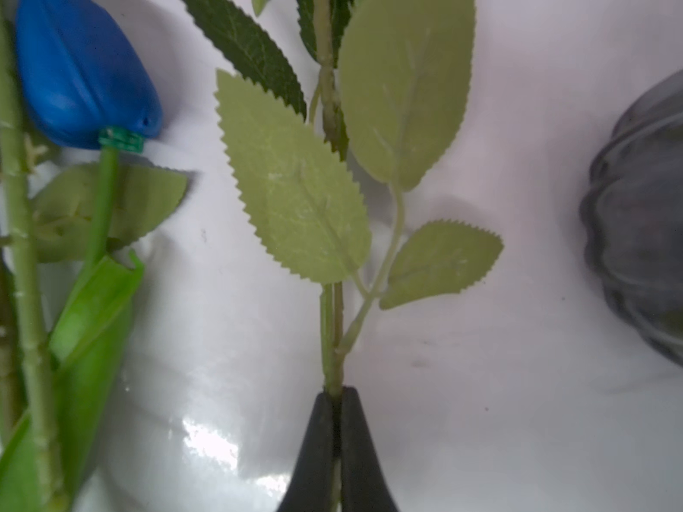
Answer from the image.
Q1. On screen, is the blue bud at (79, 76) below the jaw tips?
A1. No.

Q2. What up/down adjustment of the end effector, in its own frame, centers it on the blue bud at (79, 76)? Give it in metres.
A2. Move 0.092 metres up.

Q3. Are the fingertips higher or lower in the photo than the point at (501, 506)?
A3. The fingertips are higher in the photo.

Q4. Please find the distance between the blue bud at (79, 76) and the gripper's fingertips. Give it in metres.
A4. Something like 0.116 metres.

